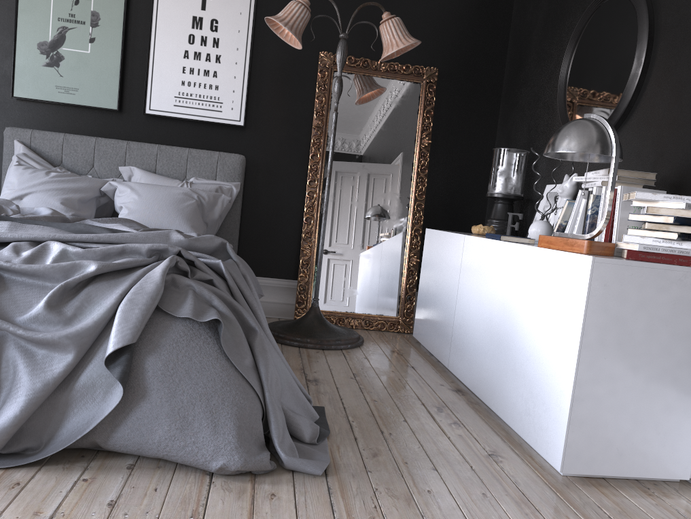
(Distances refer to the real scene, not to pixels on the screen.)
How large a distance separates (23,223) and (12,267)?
0.51 metres

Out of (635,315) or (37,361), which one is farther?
(635,315)

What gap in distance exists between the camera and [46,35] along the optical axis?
4.59 m

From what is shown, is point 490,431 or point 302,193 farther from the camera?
point 302,193

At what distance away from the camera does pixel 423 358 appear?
417 cm

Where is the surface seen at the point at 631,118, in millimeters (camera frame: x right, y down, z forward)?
(1520, -747, 3216)

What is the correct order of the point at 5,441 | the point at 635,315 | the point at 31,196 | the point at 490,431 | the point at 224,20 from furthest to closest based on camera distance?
the point at 224,20, the point at 31,196, the point at 490,431, the point at 635,315, the point at 5,441

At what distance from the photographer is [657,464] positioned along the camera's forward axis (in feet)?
7.72

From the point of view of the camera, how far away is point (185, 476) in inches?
80.0

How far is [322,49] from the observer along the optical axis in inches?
193

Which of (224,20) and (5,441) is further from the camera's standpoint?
(224,20)

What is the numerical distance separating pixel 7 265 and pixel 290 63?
3219mm

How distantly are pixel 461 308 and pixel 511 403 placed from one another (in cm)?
90

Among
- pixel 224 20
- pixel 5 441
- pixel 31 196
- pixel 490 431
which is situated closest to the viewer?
pixel 5 441

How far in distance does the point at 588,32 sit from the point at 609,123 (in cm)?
152

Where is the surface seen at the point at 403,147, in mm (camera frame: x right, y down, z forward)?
(481, -921, 4975)

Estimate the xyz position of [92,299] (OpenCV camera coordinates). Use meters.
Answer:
(-0.92, 0.15, 2.20)

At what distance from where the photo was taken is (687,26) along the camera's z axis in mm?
2850

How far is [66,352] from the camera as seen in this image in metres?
2.07

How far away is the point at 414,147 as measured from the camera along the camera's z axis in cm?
499

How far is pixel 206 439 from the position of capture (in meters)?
2.05

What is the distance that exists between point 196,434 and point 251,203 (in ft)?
10.1

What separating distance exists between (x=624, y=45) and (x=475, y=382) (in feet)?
6.57
